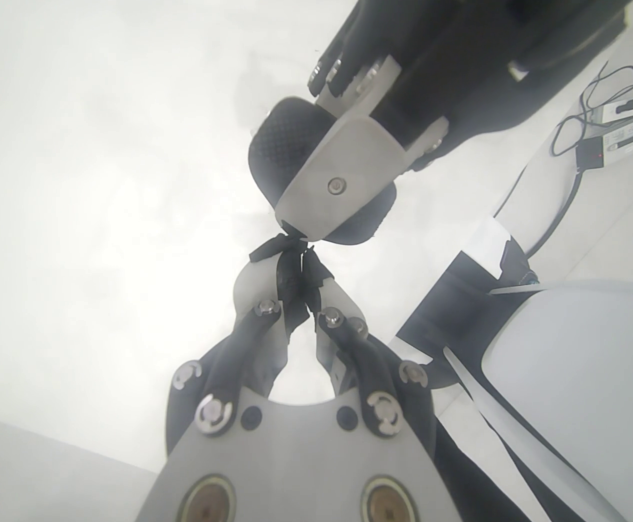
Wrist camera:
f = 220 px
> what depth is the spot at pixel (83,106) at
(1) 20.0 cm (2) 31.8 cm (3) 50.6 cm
1
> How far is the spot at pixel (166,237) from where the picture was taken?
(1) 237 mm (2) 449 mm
1
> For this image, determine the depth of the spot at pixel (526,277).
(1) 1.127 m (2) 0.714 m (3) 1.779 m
2
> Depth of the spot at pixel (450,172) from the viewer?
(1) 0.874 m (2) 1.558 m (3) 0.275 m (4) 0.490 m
3
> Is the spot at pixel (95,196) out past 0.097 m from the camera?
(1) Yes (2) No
1
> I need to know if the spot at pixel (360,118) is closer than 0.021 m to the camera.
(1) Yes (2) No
2
